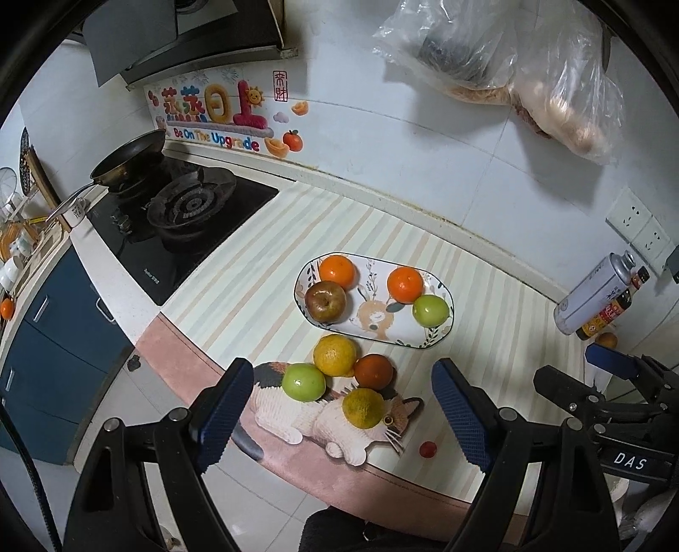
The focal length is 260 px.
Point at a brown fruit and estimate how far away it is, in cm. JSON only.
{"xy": [373, 370], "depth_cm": 34.1}
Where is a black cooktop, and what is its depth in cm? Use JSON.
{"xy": [161, 223], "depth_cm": 50.2}
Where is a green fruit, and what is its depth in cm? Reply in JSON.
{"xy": [302, 384], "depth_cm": 32.8}
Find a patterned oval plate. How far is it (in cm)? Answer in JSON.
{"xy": [373, 315], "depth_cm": 43.4}
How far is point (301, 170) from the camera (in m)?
0.614
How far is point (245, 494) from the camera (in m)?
0.796
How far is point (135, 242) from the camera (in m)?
0.510
